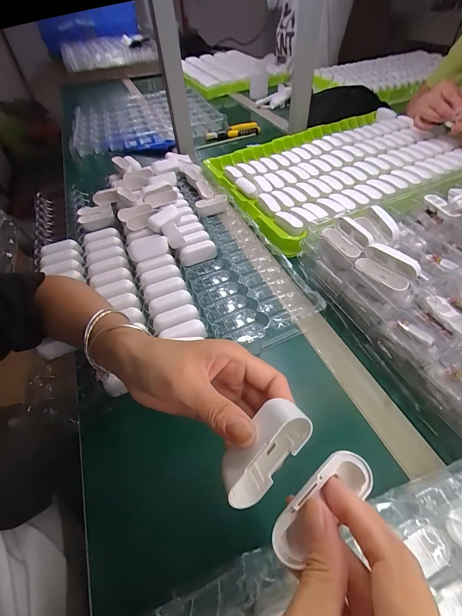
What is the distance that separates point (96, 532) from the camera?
25.9 centimetres

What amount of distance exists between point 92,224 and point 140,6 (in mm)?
1959

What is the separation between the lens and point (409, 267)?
31.0 cm

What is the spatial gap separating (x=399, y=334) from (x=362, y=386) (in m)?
0.07

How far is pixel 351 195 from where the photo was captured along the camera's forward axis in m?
0.54

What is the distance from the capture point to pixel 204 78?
133.0cm

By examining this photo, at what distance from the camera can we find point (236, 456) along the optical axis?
0.543ft

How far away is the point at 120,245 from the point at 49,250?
123 mm

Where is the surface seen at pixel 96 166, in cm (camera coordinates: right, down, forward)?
(-39.6, -41.4, 82.0)

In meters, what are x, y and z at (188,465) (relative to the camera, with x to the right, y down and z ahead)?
(-0.045, 0.167, 0.293)

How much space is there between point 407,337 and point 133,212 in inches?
19.05

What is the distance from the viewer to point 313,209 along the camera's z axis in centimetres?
52.3

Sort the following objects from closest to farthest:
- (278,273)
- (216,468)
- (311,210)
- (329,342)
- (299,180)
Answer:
(216,468) < (329,342) < (278,273) < (311,210) < (299,180)

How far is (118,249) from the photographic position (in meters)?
0.49

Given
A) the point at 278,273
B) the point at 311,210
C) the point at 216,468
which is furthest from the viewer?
the point at 311,210

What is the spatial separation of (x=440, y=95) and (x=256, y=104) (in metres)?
0.64

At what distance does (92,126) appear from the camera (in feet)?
3.20

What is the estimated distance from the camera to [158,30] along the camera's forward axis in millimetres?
556

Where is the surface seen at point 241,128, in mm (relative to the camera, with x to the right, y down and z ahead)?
(31, -544, 848)

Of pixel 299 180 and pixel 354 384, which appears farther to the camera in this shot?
pixel 299 180

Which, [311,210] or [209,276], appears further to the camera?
[311,210]

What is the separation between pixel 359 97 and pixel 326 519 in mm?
1031

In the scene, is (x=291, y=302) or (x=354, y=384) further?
(x=291, y=302)
